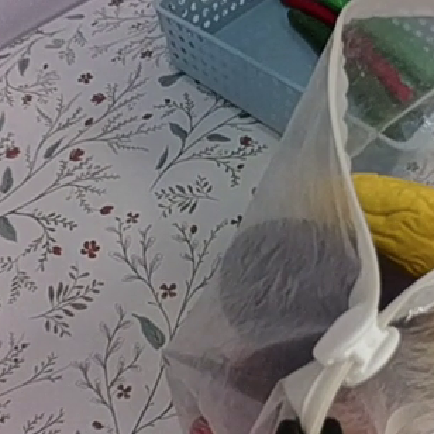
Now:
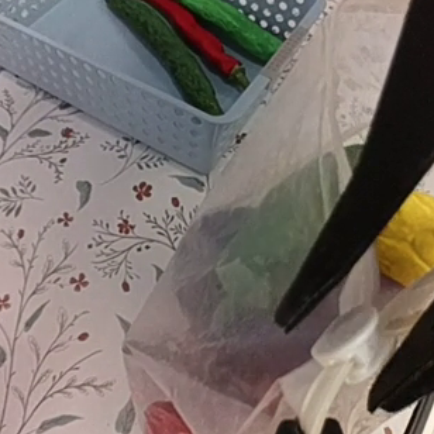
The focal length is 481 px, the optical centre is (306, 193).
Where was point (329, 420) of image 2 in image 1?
on the gripper
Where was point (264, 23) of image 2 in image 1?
out of view
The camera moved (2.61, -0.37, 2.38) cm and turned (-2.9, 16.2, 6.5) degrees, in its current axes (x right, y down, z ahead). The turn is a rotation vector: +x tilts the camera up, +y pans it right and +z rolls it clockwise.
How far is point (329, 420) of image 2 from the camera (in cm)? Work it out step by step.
Same point in image 1: it moves with the camera, so can't triangulate
Estimated depth ≈ 8.8 cm
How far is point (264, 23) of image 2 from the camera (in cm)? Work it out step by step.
Same point in image 1: out of view, so can't triangulate
Estimated depth ≈ 49.2 cm
